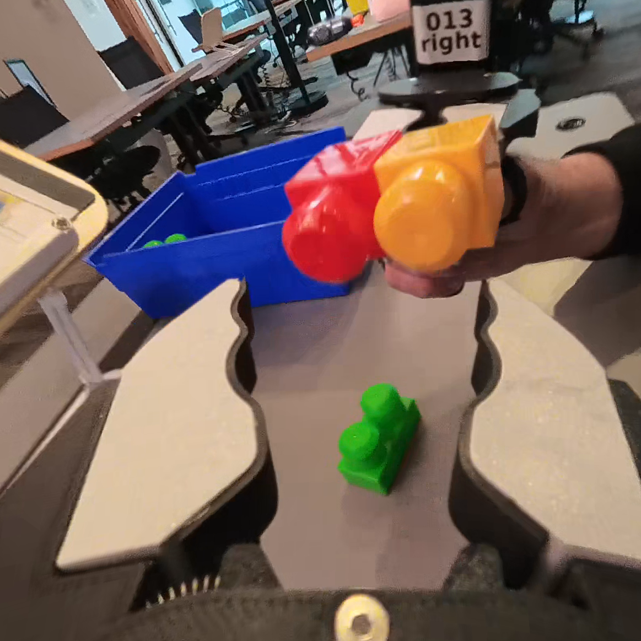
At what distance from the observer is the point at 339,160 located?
14.4 centimetres

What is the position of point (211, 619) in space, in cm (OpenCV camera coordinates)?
(-1.2, 3.3, 5.1)

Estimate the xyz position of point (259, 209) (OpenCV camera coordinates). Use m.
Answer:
(-0.078, -0.157, 0.638)

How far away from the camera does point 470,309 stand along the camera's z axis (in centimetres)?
37.0

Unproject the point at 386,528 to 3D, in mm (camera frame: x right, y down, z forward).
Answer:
(42, 125, 266)

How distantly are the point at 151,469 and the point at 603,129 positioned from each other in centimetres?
61.5

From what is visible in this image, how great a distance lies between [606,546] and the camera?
0.057 metres

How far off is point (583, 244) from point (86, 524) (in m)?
0.317

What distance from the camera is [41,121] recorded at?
285.6 centimetres

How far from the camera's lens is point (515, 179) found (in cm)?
19.2

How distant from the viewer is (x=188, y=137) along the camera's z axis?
3.374m

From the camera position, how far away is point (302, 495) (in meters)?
0.306

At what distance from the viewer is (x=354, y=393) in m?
0.354

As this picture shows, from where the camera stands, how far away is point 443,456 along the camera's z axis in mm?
284
